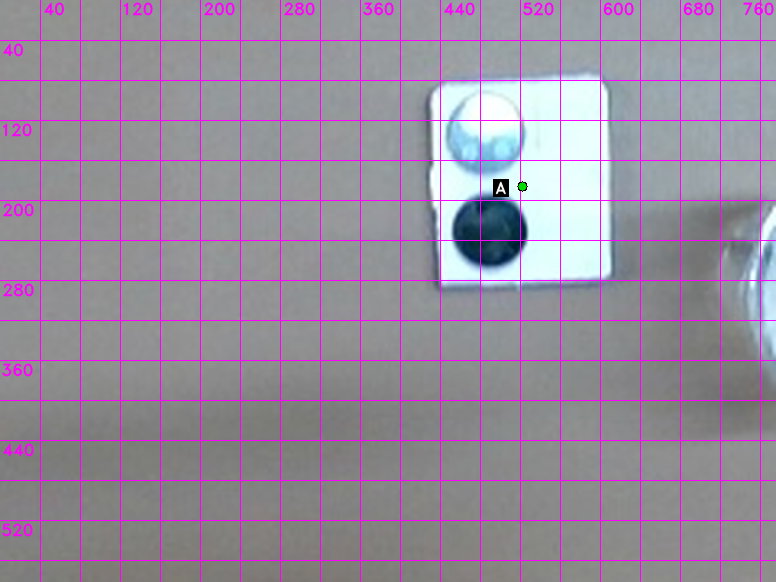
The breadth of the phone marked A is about 0.076 m.
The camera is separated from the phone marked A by 0.538 m.
